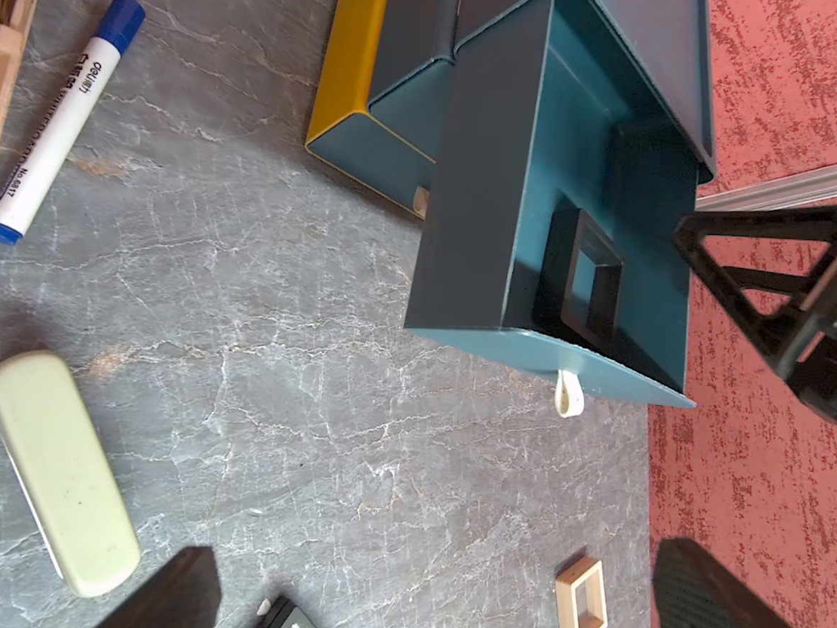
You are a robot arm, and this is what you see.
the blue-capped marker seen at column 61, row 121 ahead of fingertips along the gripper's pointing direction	19.1 centimetres
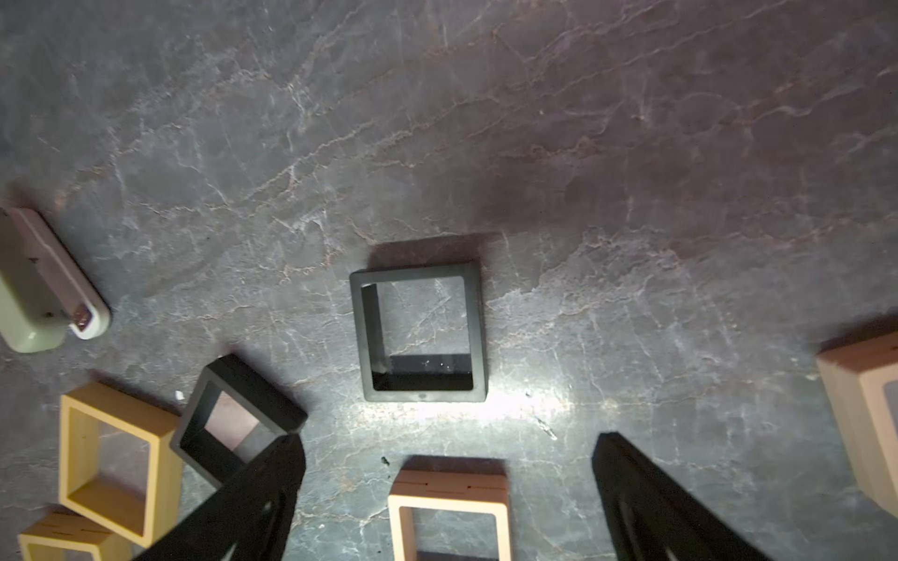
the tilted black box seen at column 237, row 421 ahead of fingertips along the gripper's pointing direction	9.4 centimetres
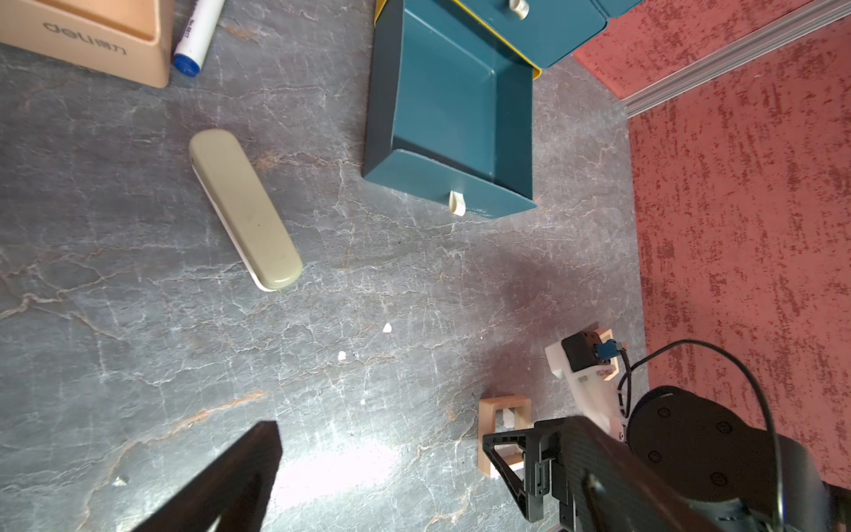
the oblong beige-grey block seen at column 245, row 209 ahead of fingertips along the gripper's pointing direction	12.5 centimetres
